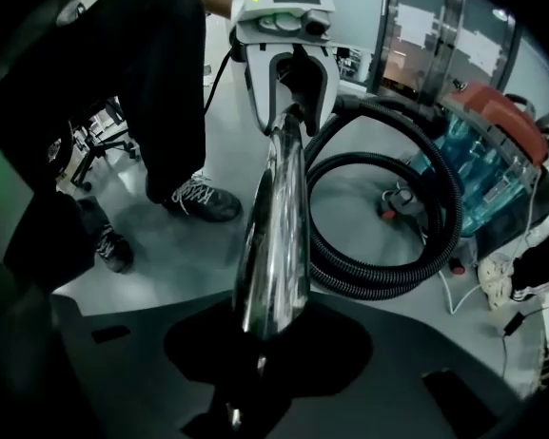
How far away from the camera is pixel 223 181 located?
1.476ft

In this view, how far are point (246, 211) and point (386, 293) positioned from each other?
14.67 inches

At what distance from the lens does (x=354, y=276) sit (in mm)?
239

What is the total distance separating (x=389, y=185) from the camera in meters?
0.454

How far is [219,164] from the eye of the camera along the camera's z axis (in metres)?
0.497

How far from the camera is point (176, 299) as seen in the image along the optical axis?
0.853ft

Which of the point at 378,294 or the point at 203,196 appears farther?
the point at 203,196

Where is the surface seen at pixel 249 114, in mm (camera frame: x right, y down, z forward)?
(-151, -661, 779)

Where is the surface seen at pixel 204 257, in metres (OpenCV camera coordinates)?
(-0.169, 0.090, 0.318)

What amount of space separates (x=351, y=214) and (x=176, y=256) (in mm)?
486

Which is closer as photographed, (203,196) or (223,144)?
(203,196)

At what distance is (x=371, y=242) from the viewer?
33.8cm

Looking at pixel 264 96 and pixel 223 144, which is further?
pixel 223 144

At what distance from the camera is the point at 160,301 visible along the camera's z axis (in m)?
0.253

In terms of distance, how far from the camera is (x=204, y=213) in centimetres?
34.7

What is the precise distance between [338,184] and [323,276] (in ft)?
1.018

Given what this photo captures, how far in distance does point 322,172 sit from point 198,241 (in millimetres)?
402

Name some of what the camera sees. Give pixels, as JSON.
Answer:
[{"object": "hose", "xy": [388, 278]}, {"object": "tube", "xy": [279, 231]}]
